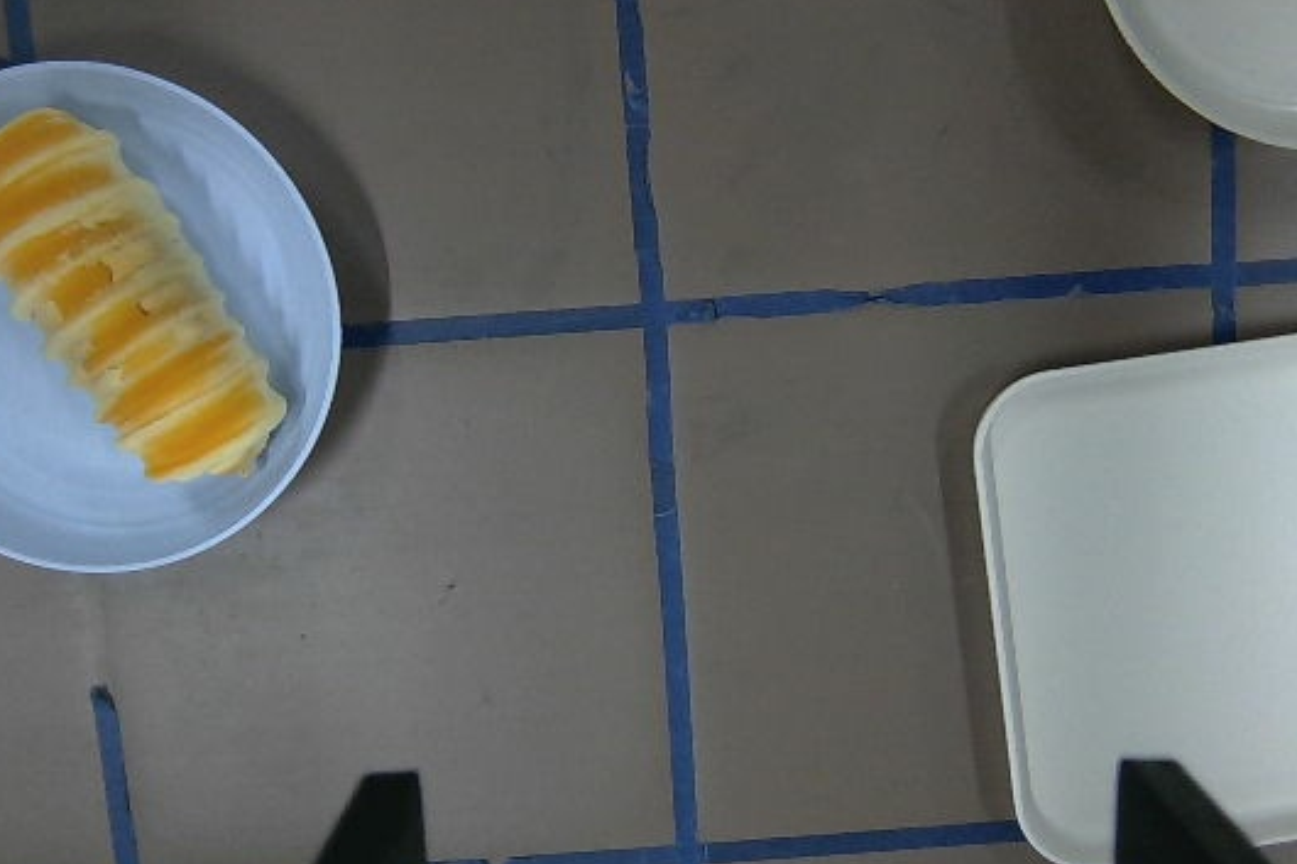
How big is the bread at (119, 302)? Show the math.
Real size: about 15.5 cm
Edge pixels: (0, 128), (237, 473)
Size in the image = sqrt((237 - 0)^2 + (473 - 128)^2) = 419 px
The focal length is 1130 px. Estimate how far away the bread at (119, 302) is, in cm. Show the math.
Distance from the camera = focal length * real size / size in the image = 1130 * 15.5 / 419 = 41.8 cm
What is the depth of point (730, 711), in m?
0.494
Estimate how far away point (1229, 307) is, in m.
0.477
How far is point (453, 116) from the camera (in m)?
0.460
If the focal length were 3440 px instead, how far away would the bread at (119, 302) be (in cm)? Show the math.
Distance from the camera = focal length * real size / size in the image = 3440 * 15.5 / 419 = 127.3 cm
